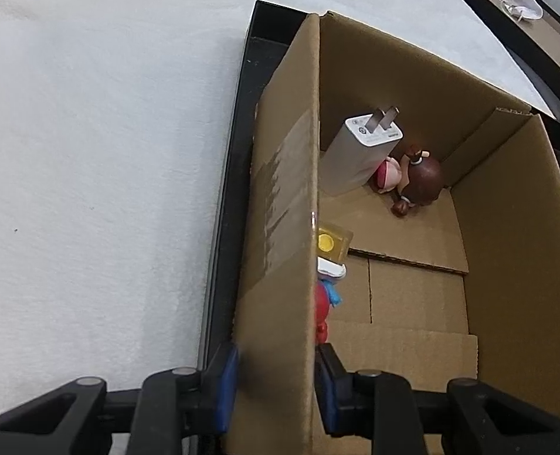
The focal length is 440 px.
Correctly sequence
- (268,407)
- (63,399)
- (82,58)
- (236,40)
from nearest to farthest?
(63,399) → (268,407) → (82,58) → (236,40)

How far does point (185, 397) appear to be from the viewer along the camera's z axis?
0.097m

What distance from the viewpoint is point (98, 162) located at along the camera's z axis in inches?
9.35

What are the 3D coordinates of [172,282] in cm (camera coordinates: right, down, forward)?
(-5.6, 2.8, 21.9)

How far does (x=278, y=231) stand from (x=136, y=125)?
0.489 ft

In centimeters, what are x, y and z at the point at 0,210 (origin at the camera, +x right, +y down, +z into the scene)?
(-15.3, -1.1, 20.4)

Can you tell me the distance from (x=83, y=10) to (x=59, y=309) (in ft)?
0.797

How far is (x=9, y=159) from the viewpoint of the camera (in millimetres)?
219

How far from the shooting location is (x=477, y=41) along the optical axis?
476 millimetres

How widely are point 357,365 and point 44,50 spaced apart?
294 mm

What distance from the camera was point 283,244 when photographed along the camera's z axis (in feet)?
0.493

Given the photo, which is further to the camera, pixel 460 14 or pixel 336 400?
pixel 460 14

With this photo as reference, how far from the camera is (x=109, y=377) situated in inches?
7.36

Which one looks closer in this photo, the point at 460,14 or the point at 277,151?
the point at 277,151

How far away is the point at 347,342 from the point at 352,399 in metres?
0.126

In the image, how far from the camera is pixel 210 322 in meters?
0.194

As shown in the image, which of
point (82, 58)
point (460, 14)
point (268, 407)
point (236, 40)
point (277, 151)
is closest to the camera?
point (268, 407)

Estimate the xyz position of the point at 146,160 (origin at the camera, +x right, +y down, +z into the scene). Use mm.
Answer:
(-79, -40, 248)

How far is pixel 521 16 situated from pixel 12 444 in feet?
2.961

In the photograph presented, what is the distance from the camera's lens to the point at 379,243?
263 mm

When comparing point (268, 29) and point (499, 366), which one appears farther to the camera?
point (268, 29)

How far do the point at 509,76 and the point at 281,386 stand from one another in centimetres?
49.9

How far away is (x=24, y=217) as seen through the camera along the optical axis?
0.681 feet
